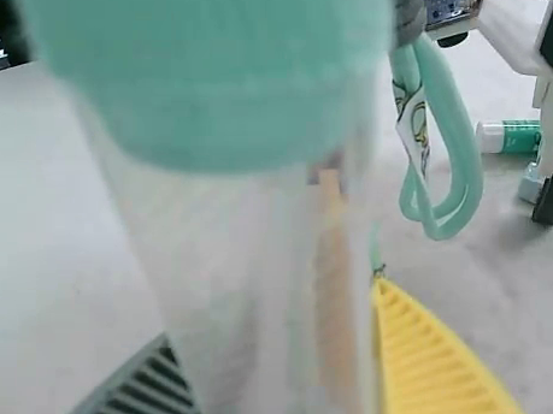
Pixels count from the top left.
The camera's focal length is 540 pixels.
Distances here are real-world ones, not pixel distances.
Any idea how far point 506,131 is from point 77,201?
0.262 meters.
With point 105,364 as zero, what's the depth of point 506,131?
0.057 meters.
Estimate the camera's range to point 546,31.
0.206 meters.
